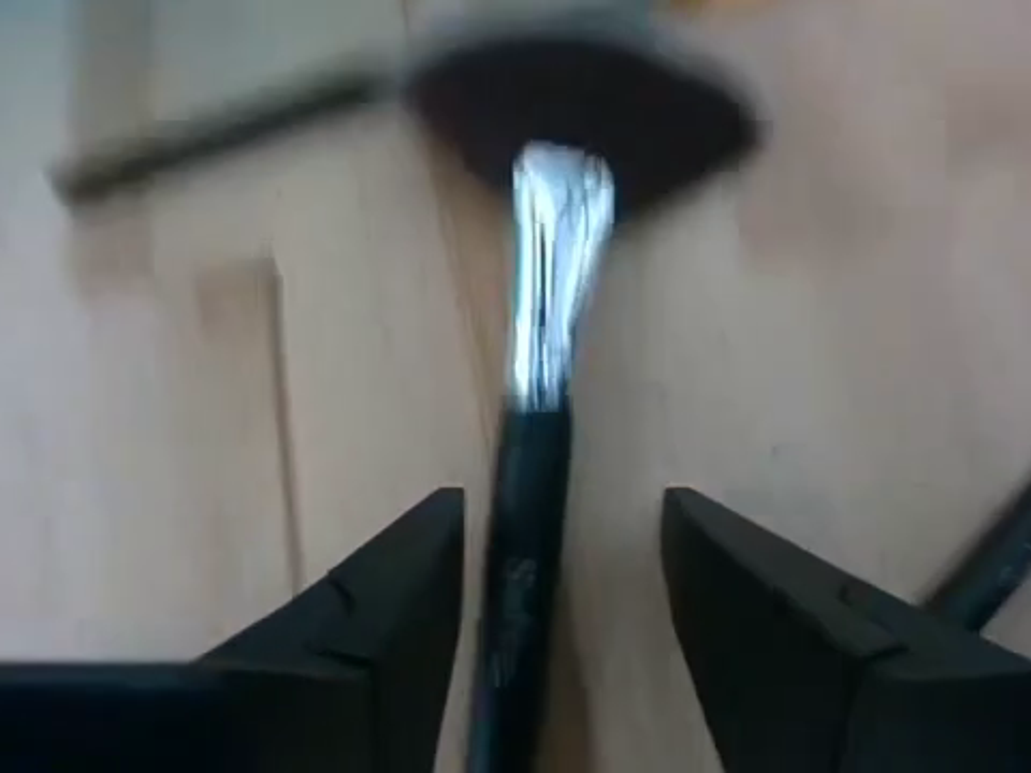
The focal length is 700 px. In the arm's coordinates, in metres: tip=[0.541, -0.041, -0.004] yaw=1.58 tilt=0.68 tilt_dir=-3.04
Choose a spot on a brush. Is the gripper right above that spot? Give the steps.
Brush: at (533, 430)
Where the gripper would land: (568, 518)
Error right in the image ~ -0.006 m
Error up in the image ~ 0.014 m
Image right, in the arm's axes = (cos(yaw), sin(yaw)) = (cos(1.58), sin(1.58)) = (-0.009, 1.000)
Image up, in the arm's axes = (-sin(yaw), cos(yaw)) = (-1.000, -0.009)
Move = error right * image right + error up * image up = -0.006 * (-0.009, 1.000) + 0.014 * (-1.000, -0.009) = (-0.014, -0.006) m
Target = tip + move = (0.541, -0.041) + (-0.014, -0.006) = (0.527, -0.047) m
Length of the move = sqrt((-0.014)**2 + (-0.006)**2) = 0.015 m
Lined up (within 0.02 m)? 0.015 < 0.02, so yes
